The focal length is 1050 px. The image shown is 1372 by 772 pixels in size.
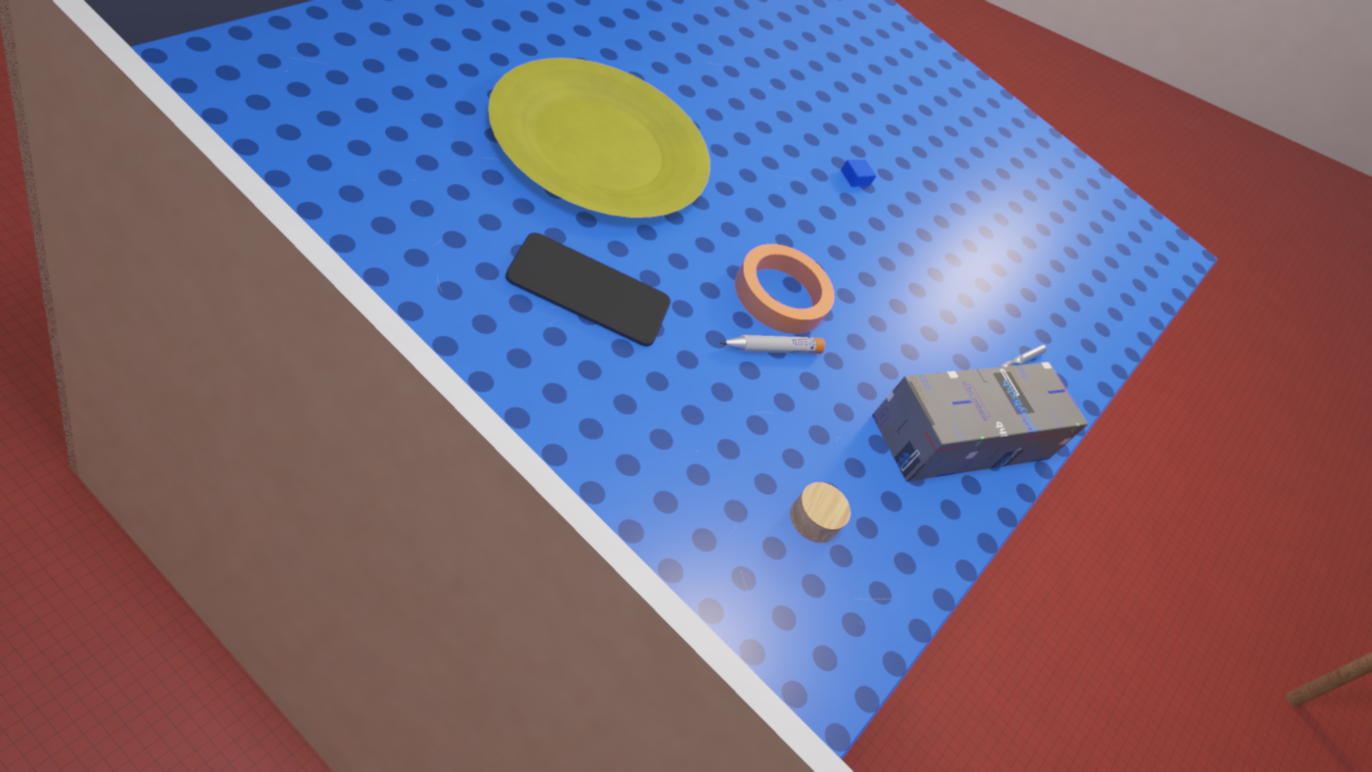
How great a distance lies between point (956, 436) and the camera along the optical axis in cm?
98.0

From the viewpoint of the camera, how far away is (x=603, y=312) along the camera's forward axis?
998mm

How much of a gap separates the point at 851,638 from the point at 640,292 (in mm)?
385

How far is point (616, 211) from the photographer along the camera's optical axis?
1.08m

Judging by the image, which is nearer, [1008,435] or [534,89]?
[1008,435]

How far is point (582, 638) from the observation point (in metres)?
0.77

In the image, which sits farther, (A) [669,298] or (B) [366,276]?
(A) [669,298]

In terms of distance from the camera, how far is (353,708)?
3.817 feet

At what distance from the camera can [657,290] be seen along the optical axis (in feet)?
3.42

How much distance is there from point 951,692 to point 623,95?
110.7 centimetres

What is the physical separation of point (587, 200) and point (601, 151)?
9.7cm

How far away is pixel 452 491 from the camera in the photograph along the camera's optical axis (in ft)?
2.59

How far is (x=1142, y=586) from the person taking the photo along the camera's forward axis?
2.03m

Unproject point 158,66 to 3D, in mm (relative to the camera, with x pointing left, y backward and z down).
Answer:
(501, -997, -304)

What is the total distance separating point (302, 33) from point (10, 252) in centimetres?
82.1

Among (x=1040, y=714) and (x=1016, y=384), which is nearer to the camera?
(x=1016, y=384)

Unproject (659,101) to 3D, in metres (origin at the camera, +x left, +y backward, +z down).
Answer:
(0.031, -1.220, -0.331)
